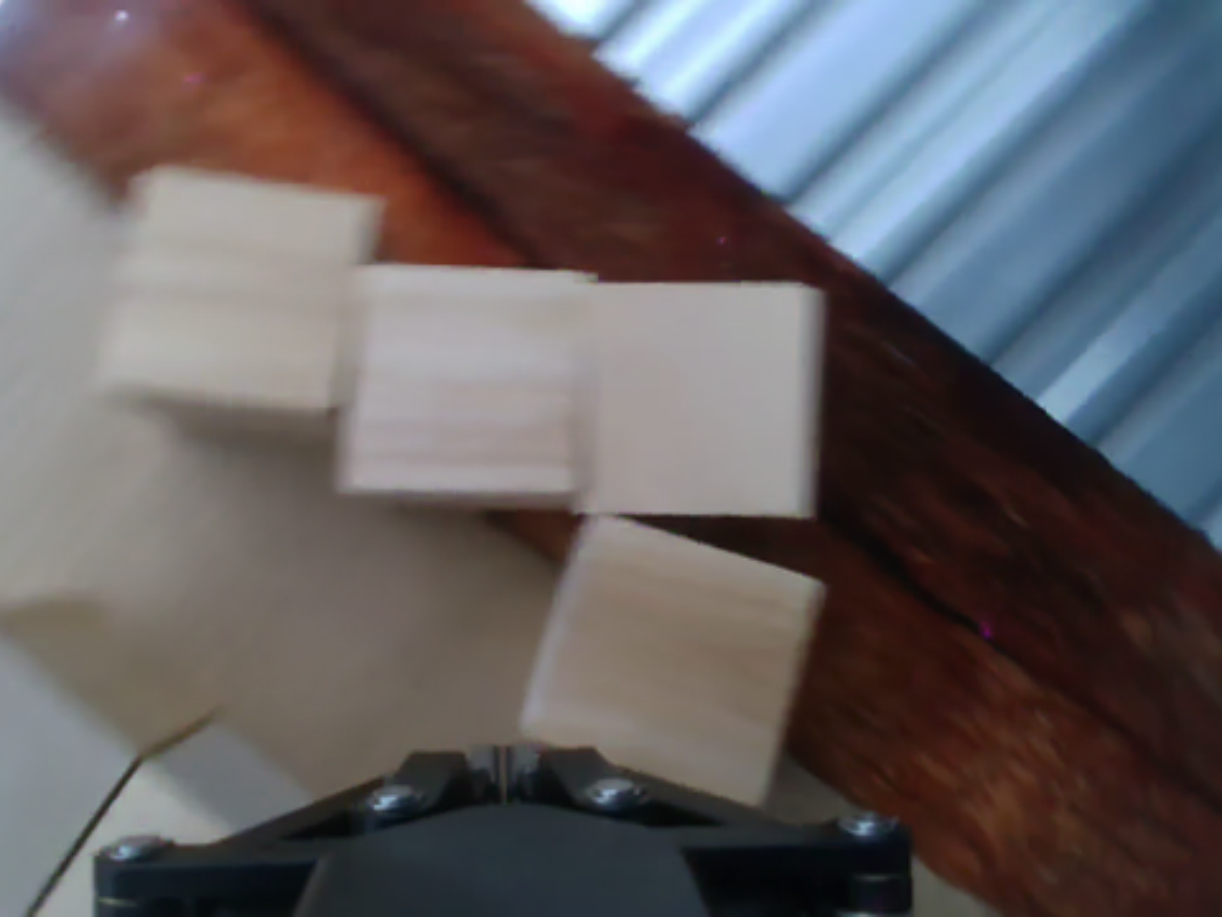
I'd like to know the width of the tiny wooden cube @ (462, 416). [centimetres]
5.6 centimetres.
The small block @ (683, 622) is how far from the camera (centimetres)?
28.9 centimetres.
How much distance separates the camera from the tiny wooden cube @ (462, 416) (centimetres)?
29.4 centimetres.
